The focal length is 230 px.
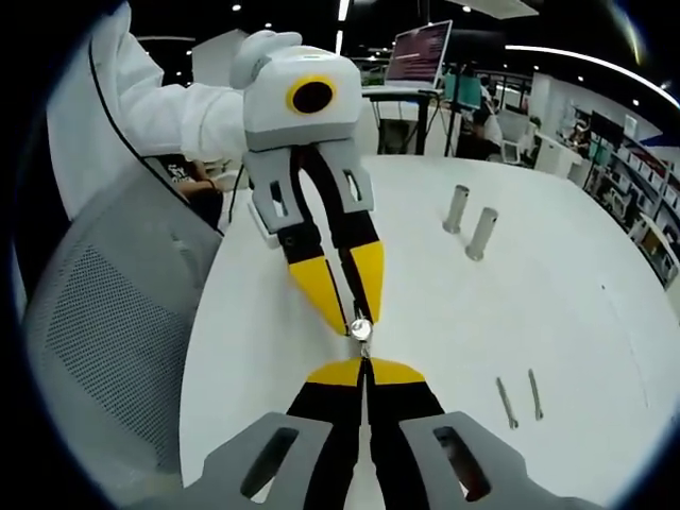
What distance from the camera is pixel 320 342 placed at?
7.16 inches

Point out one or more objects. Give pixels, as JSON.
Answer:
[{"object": "cotter pin", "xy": [361, 346]}]

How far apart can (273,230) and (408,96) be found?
1.894 feet

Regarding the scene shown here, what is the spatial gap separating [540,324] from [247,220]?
0.41 m

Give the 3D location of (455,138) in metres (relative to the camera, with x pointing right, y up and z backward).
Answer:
(0.951, 1.143, -1.740)

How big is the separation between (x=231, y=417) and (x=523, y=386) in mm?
248

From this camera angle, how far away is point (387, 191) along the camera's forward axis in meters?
0.37

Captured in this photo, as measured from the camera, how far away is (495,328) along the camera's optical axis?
18.3cm

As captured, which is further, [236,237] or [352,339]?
[236,237]

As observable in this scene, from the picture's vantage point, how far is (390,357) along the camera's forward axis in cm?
17.1

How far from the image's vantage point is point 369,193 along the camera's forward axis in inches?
5.68

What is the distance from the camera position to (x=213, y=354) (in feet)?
0.55

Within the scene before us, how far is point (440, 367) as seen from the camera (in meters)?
0.16

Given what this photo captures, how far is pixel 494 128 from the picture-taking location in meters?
1.67

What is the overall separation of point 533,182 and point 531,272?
1.482 ft

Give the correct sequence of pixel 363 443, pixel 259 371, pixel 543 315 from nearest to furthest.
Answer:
pixel 363 443, pixel 259 371, pixel 543 315

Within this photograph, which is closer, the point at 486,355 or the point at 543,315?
the point at 486,355

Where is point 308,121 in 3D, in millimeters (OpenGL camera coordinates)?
(-27, 84, -116)
